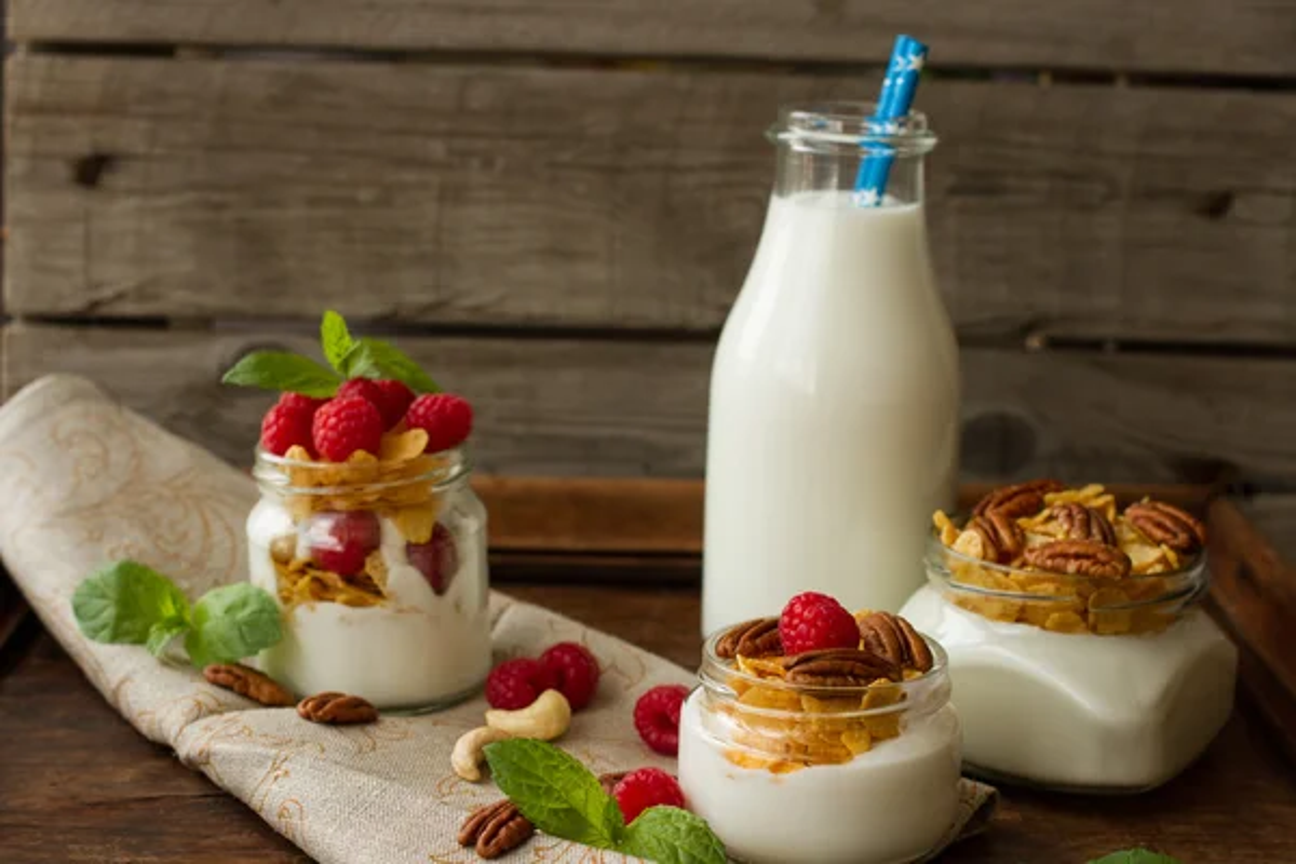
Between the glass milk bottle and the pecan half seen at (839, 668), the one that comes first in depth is the pecan half.
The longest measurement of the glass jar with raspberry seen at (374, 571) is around four inches.
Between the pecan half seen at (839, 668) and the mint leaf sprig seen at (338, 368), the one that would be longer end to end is the mint leaf sprig.
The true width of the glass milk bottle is three inches.
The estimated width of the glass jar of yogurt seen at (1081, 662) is four inches.
